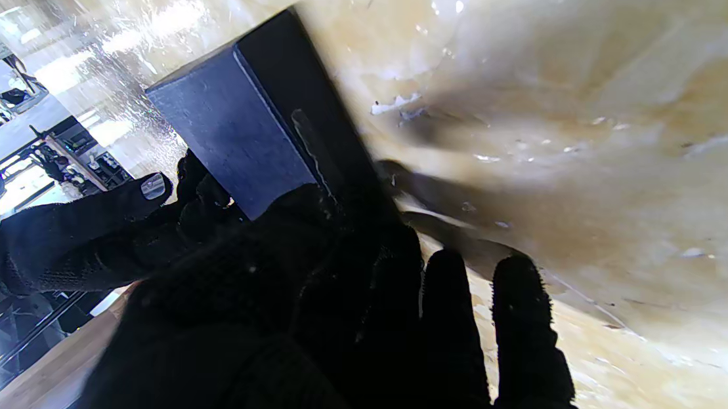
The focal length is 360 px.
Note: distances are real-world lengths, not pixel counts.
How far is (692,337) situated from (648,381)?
0.041 meters

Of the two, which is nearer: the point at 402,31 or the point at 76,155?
the point at 402,31

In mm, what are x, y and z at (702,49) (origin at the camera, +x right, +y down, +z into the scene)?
(62, -28, 66)

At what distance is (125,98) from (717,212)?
0.423 metres

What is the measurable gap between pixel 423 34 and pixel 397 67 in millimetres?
15

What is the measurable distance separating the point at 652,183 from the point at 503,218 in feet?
0.154

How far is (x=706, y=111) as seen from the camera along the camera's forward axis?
0.071m

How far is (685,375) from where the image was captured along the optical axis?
4.90 inches

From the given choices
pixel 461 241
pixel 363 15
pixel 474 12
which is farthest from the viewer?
pixel 461 241

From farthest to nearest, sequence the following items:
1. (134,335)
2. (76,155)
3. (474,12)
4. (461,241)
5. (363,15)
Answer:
(76,155)
(461,241)
(363,15)
(474,12)
(134,335)

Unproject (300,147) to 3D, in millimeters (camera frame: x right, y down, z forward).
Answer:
(-23, -20, 130)

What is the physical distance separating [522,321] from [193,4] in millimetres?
185

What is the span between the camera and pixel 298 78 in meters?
0.123

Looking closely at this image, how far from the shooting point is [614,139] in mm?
87

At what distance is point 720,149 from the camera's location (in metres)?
0.074

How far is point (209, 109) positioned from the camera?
139 millimetres

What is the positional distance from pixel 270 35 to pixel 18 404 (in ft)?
3.556

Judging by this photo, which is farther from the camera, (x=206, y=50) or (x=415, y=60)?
(x=206, y=50)

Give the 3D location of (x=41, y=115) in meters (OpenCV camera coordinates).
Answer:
(-2.115, -0.585, 2.318)

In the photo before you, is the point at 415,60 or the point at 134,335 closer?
the point at 134,335

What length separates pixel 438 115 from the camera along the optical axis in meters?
0.115

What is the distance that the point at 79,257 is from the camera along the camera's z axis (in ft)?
0.781

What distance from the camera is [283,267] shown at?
0.247 ft
